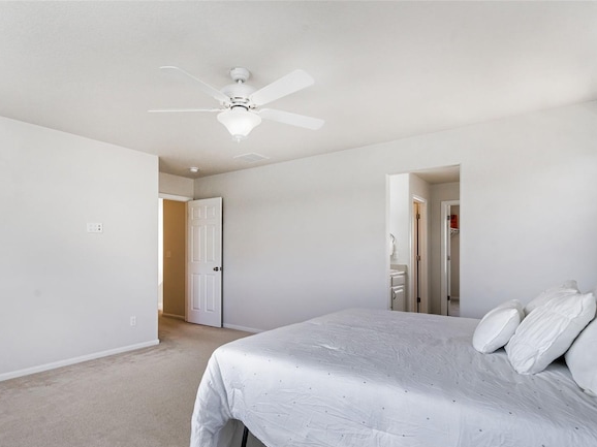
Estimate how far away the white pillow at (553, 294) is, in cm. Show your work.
Edge pixels: (523, 309), (577, 285)
True span ≈ 31.6 cm
Span in pixels = √((577 − 523)² + (309 − 285)²) = 59 px
Focal length ≈ 360 px
Distance = focal length × true span ÷ span in pixels = 360 × 31.6 ÷ 59 = 192.8 cm
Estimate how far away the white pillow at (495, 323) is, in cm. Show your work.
Edge pixels: (516, 299), (479, 352)
True span ≈ 30.7 cm
Span in pixels = √((516 − 479)² + (352 − 299)²) = 65 px
Distance = focal length × true span ÷ span in pixels = 360 × 30.7 ÷ 65 = 170.0 cm
